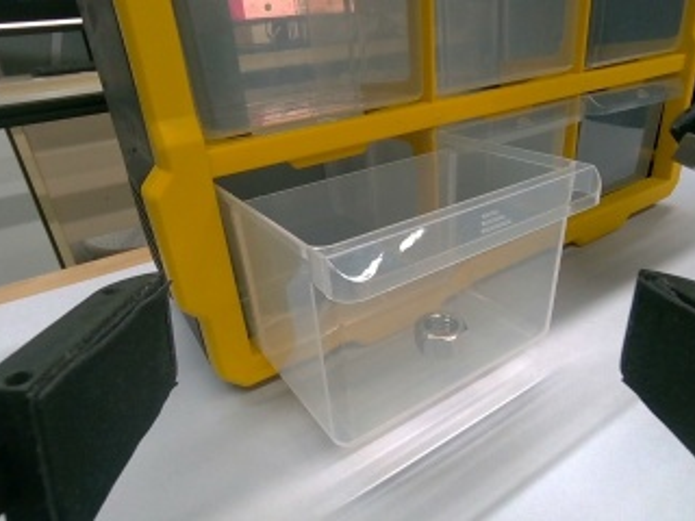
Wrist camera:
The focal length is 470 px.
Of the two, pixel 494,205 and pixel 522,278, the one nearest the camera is pixel 494,205.
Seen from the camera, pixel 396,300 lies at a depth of 163mm.
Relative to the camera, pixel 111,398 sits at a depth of 72mm.
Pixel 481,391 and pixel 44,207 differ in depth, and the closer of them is pixel 481,391.
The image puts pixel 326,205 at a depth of 226mm.
